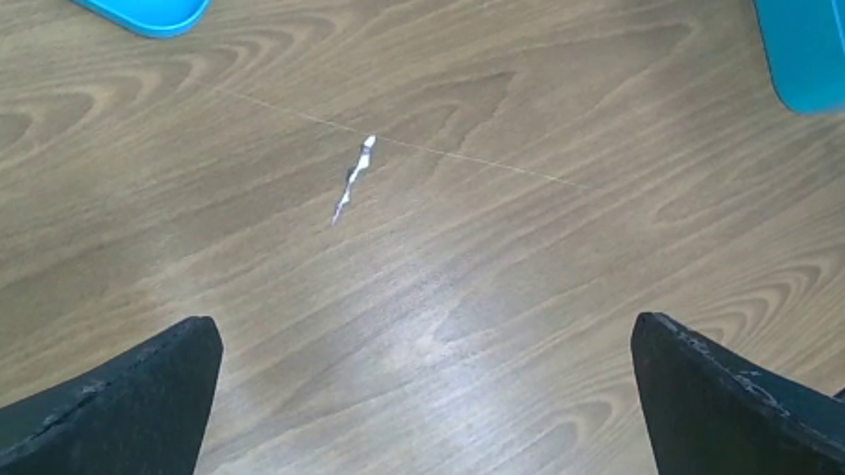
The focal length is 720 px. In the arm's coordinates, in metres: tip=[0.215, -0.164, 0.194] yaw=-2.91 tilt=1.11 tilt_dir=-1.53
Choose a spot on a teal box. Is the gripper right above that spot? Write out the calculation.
Teal box: at (821, 73)
Where the gripper would land: (278, 363)
Error right in the image ≈ 0.313 m
Error up in the image ≈ 0.173 m
Image right, in the arm's axes = (cos(yaw), sin(yaw)) = (cos(-2.91), sin(-2.91)) = (-0.973, -0.230)
Image up, in the arm's axes = (-sin(yaw), cos(yaw)) = (0.230, -0.973)
Move = error right × image right + error up × image up = 0.313 × (-0.973, -0.230) + 0.173 × (0.230, -0.973) = (-0.265, -0.240) m
New position = tip + move = (0.215, -0.164) + (-0.265, -0.240) = (-0.050, -0.404) m
Distance to move = √((-0.265)² + (-0.240)²) = 0.358 m
Lined up (within 0.02 m)? 0.358 ≥ 0.02, so no
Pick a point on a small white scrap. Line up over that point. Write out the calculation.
Small white scrap: at (370, 143)
Where the gripper would land: (278, 363)
Error right in the image ≈ 0.041 m
Error up in the image ≈ 0.108 m
Image right, in the arm's axes = (cos(yaw), sin(yaw)) = (cos(-2.91), sin(-2.91)) = (-0.973, -0.230)
Image up, in the arm's axes = (-sin(yaw), cos(yaw)) = (0.230, -0.973)
Move = error right × image right + error up × image up = 0.041 × (-0.973, -0.230) + 0.108 × (0.230, -0.973) = (-0.015, -0.115) m
New position = tip + move = (0.215, -0.164) + (-0.015, -0.115) = (0.200, -0.279) m
Distance to move = √((-0.015)² + (-0.115)²) = 0.116 m
Already lined up (within 0.02 m)? 0.116 ≥ 0.02, so no
